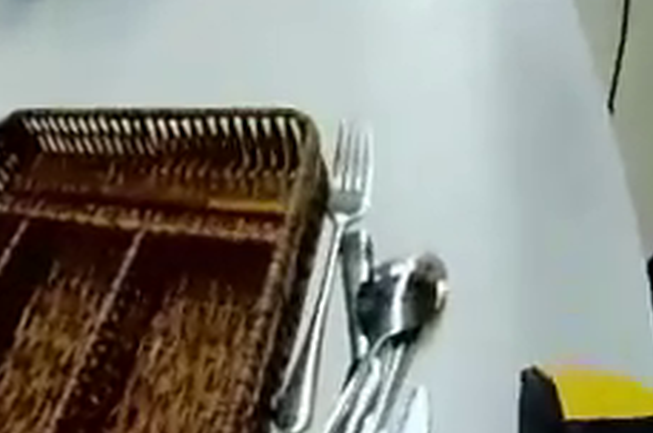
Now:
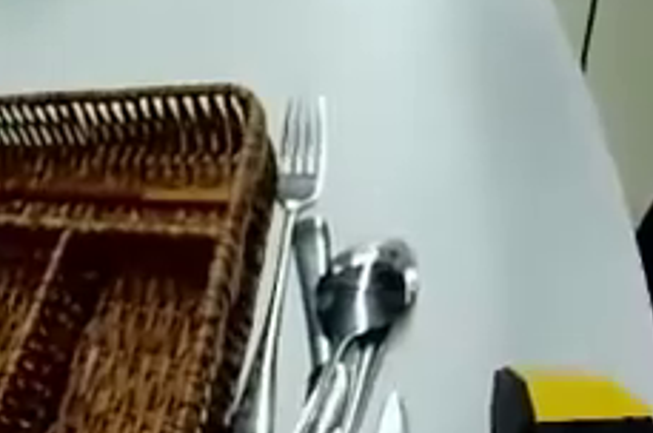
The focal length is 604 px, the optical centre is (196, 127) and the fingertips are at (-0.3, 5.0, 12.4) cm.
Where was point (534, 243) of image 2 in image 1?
[554, 263]
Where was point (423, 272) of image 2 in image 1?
[452, 285]
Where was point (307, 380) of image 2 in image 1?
[345, 372]
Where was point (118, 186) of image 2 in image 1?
[184, 195]
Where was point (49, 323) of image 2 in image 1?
[122, 312]
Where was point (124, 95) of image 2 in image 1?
[193, 113]
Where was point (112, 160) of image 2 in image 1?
[179, 171]
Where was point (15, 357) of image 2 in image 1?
[90, 341]
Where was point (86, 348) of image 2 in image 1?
[151, 339]
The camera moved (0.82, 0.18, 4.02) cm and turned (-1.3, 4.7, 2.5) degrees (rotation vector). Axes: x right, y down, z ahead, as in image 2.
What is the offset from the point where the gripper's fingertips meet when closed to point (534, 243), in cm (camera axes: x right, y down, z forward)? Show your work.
Match in image 1: (554, 263)
Lens distortion: too large to triangulate
Depth by eye ≈ 26.4 cm
Right of the camera ≈ 16.9 cm
Down from the camera ≈ 5.8 cm
From the fingertips = (right, down, depth) - fingertips = (16.9, 5.8, 26.4) - (-0.3, 5.0, 12.4) = (17.2, 0.8, 14.0) cm
Between the fingers? no
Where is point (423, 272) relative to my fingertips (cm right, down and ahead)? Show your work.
Match in image 1: (452, 285)
Lens distortion: too large to triangulate
Depth by eye ≈ 27.3 cm
Right of the camera ≈ 11.0 cm
Down from the camera ≈ 7.0 cm
From the fingertips = (right, down, depth) - fingertips = (11.0, 7.0, 27.3) - (-0.3, 5.0, 12.4) = (11.3, 2.0, 14.9) cm
Between the fingers? no
